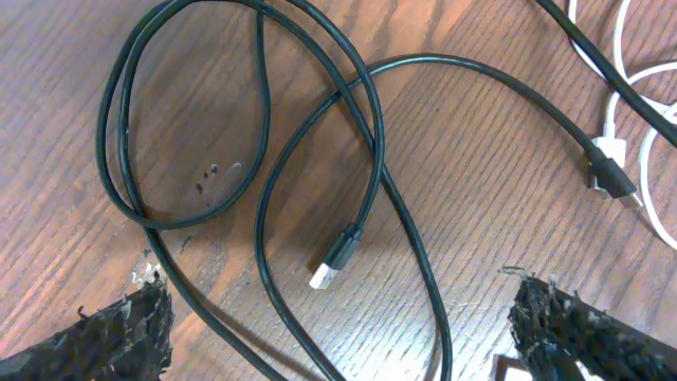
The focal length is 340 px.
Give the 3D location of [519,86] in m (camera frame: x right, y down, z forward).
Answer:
(0.095, -0.053, 0.175)

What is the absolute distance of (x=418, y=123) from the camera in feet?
0.583

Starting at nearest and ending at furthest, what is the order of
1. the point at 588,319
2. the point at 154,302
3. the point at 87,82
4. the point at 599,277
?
the point at 588,319 → the point at 154,302 → the point at 599,277 → the point at 87,82

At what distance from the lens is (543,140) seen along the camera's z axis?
0.174m

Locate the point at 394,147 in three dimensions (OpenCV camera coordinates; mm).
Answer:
(30, -21, 177)

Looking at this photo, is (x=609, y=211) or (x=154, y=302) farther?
(x=609, y=211)

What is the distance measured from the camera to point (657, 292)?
0.162m

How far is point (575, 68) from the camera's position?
178 mm

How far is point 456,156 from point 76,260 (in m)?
0.204

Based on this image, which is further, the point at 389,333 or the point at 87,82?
the point at 87,82

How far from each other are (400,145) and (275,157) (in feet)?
0.213

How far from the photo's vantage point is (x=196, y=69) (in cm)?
18.7

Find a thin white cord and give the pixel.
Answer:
(618,42)

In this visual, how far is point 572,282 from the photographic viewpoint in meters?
0.165

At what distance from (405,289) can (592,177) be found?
10.9 cm

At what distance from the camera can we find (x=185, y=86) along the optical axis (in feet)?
0.611

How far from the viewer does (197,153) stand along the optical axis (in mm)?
181

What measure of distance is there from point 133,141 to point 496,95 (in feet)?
0.636
